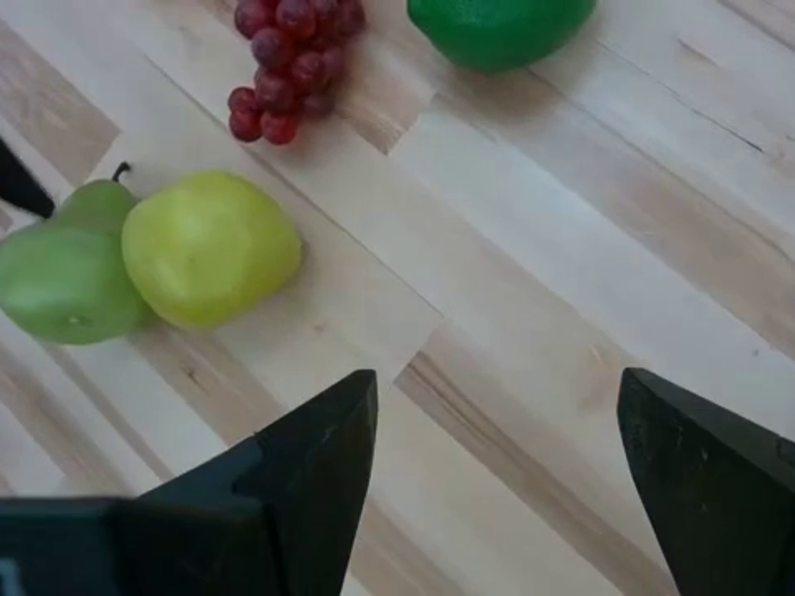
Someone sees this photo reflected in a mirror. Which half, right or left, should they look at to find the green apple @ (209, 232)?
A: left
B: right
B

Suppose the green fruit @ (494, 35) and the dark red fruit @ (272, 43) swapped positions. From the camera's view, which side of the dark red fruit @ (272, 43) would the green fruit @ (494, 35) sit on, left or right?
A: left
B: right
A

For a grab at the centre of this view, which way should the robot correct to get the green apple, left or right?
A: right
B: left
B

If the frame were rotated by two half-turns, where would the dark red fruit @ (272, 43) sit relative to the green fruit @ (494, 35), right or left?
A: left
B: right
A

